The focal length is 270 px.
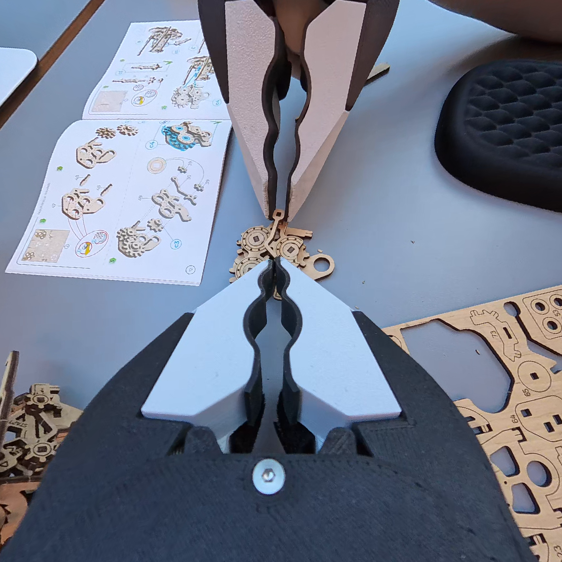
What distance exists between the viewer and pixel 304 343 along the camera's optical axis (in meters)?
0.083

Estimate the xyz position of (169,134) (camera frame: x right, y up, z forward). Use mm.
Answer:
(-91, 120, 225)

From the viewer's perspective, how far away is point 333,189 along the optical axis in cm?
20.1

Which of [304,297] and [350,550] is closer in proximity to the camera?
[350,550]

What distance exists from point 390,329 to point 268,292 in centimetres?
7.6

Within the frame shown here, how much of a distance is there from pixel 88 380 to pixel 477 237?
0.832 feet

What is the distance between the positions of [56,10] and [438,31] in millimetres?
432

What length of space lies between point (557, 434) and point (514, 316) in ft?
0.194

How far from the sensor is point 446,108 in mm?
214

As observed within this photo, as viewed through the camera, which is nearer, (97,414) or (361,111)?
(97,414)

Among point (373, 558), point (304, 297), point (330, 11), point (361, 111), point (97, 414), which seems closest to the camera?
point (373, 558)

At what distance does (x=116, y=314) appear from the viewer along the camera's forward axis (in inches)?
6.73

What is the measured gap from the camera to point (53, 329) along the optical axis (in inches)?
6.65

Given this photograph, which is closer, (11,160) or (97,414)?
(97,414)

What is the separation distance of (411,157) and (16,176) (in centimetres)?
31.6

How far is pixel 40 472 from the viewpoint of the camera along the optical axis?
0.106 metres

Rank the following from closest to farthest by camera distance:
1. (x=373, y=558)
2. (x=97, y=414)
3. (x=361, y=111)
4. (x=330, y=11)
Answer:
(x=373, y=558)
(x=97, y=414)
(x=330, y=11)
(x=361, y=111)

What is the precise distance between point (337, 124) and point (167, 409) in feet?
0.479

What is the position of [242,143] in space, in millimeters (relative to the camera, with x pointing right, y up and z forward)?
(-21, 76, 153)

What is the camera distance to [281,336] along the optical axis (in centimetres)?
16.0

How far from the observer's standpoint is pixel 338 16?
127 mm

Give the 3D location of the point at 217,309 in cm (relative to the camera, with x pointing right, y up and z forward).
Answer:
(-2.3, -1.0, 9.8)

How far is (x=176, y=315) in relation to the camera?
0.169 m
